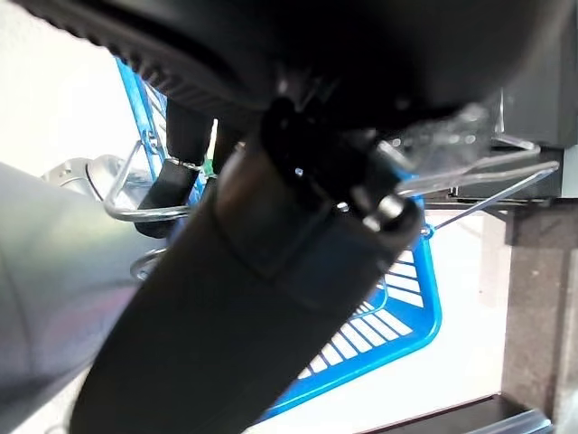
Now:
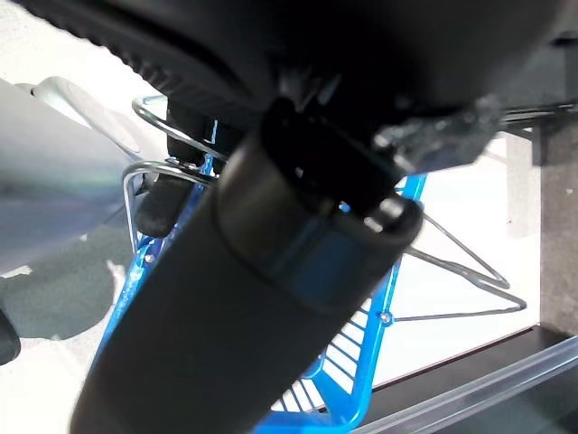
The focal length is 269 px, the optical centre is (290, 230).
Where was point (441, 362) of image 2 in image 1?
[405, 421]
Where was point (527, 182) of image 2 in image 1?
[499, 258]
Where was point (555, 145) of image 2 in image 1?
[526, 229]
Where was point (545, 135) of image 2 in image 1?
[517, 219]
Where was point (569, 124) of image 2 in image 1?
[540, 213]
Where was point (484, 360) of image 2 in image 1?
[445, 424]
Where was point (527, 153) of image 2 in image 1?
[501, 232]
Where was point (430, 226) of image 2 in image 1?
hidden
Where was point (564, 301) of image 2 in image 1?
[524, 374]
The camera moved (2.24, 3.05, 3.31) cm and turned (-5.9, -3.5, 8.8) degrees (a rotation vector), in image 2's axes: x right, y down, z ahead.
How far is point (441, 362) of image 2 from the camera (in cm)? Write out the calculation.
Same point in image 1: (405, 421)
Lens distortion: small
Without the rotation = (405, 421) rotated by (5.9, 3.5, -8.8) degrees = (442, 367)
Parallax in y = 367 - 362 = 5 px, too small to triangulate
Depth by eye ≈ 66.7 cm
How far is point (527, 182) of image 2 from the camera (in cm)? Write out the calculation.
Same point in image 1: (499, 258)
Lens distortion: small
Without the rotation = (499, 258) rotated by (5.9, 3.5, -8.8) degrees = (527, 196)
Parallax in y = 196 - 182 = 14 px
Pixels from centre = 196 - 230 = -34 px
Depth = (focal length * move down - pixels from centre * move ahead) / parallax = (269 * 3.05 - (-34) * 3.31) / 14 = (820.45 - (-112.54)) / 14 = 932.99 / 14 = 66.6 cm
